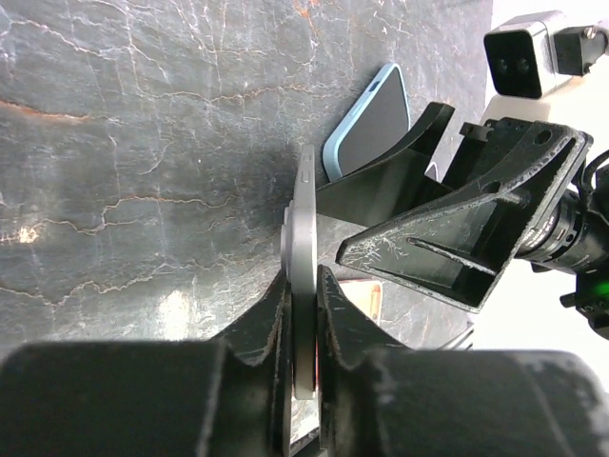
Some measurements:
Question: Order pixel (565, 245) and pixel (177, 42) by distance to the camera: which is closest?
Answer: Pixel (177, 42).

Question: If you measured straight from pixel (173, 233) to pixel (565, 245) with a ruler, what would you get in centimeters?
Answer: 23.2 cm.

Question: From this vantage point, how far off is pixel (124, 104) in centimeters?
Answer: 15.1 cm.

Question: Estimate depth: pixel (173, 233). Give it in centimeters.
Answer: 17.5 cm.

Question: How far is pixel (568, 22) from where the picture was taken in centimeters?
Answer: 19.4 cm.

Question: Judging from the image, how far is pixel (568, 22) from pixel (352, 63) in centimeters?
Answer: 15.0 cm.

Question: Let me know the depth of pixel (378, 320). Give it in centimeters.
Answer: 36.8 cm.

